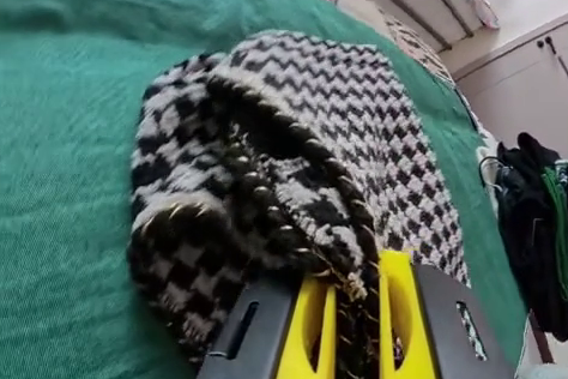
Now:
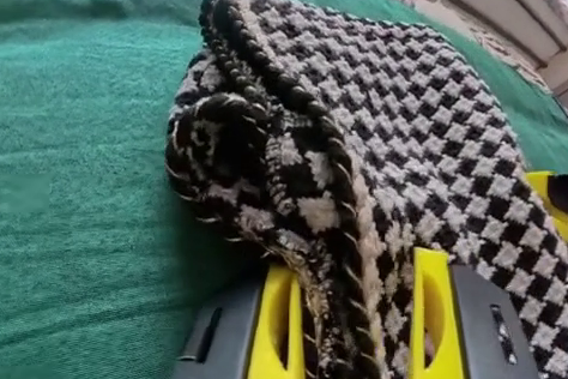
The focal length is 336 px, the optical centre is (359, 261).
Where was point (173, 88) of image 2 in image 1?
[131, 129]
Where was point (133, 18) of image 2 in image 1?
[74, 32]
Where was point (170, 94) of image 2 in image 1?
[130, 137]
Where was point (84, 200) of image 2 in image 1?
[76, 269]
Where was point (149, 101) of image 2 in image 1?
[112, 147]
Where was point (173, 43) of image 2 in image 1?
[118, 67]
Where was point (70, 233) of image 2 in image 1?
[72, 305]
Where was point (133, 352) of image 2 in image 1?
out of view
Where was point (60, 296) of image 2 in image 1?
[80, 367]
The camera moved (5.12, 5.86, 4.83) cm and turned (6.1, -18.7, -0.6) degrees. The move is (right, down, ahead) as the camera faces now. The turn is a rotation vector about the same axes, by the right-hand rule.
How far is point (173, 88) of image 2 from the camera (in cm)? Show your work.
In image 1: (131, 129)
Lens distortion: too large to triangulate
Estimated depth ≈ 22.0 cm
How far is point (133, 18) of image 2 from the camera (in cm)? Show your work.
In image 1: (74, 32)
Lens distortion: too large to triangulate
Estimated depth ≈ 23.3 cm
